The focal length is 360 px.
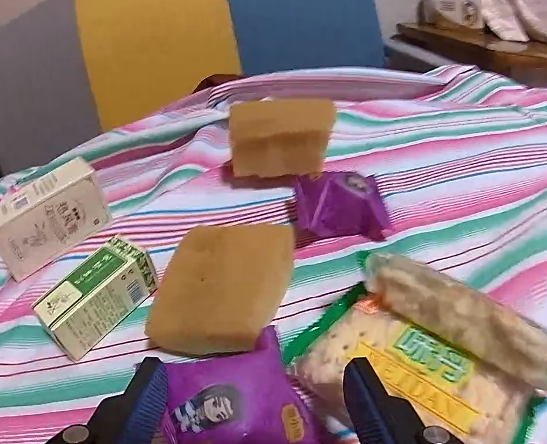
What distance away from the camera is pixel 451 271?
186 mm

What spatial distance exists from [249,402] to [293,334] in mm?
59

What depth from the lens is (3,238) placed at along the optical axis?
207 mm

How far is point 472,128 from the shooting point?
338 millimetres

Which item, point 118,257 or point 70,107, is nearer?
point 118,257

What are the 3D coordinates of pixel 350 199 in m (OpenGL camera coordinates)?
(0.047, 0.014, -0.215)

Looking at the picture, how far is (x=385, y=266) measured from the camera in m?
0.149

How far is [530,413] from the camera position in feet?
0.324

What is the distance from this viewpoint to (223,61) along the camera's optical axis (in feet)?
2.636

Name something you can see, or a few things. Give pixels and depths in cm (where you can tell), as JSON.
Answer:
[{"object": "cluttered shelf", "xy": [527, 46]}, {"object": "green-and-white box", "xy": [98, 298], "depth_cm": 16.9}, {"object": "purple snack packet", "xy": [239, 415], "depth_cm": 10.6}, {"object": "cream box", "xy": [49, 219], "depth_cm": 23.0}, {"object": "brown sponge", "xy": [225, 295], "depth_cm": 15.6}]

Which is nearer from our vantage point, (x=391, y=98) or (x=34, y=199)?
(x=34, y=199)

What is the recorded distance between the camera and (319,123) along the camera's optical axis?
9.76 inches

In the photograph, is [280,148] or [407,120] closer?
[280,148]

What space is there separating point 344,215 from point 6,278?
284mm

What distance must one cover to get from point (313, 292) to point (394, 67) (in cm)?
81.9

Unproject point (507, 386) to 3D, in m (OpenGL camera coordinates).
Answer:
(0.091, -0.059, -0.106)

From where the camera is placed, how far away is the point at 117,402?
0.080 m

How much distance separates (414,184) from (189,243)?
174 millimetres
